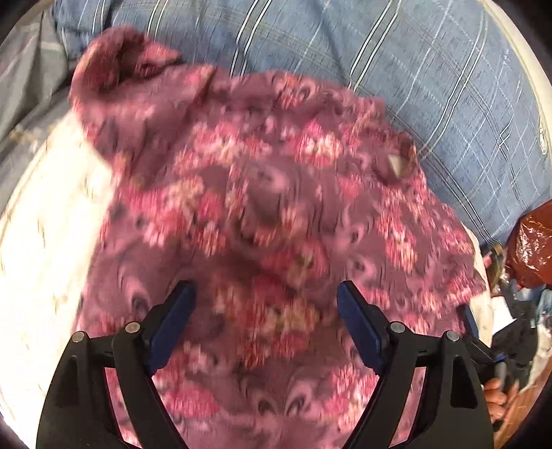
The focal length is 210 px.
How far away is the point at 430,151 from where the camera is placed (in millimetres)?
238

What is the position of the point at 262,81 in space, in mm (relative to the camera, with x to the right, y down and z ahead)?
(-12, -136, 169)

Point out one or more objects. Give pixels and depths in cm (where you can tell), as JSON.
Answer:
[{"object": "grey cloth", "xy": [26, 89]}, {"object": "cream sheet", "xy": [44, 242]}, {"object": "blue plaid pillow", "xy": [397, 68], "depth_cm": 16.0}, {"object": "red-brown bag", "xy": [533, 249]}]

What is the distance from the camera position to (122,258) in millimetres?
90

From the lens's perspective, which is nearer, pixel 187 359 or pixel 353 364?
pixel 187 359

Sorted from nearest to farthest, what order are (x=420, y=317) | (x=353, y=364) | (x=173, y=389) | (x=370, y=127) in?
(x=173, y=389)
(x=353, y=364)
(x=420, y=317)
(x=370, y=127)

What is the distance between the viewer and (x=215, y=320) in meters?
0.100

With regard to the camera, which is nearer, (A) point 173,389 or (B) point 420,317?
(A) point 173,389

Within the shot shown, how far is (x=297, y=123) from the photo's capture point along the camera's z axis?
0.193 m

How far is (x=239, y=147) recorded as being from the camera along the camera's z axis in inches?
6.04

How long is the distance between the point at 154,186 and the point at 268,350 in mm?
119

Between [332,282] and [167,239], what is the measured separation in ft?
0.341

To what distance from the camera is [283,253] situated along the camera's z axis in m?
0.129

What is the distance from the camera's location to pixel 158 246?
101 mm

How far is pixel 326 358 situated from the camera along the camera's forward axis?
0.110 m

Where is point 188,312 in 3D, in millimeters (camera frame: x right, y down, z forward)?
(-42, 43, 91)

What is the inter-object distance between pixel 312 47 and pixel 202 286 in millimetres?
236

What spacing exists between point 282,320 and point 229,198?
0.264ft
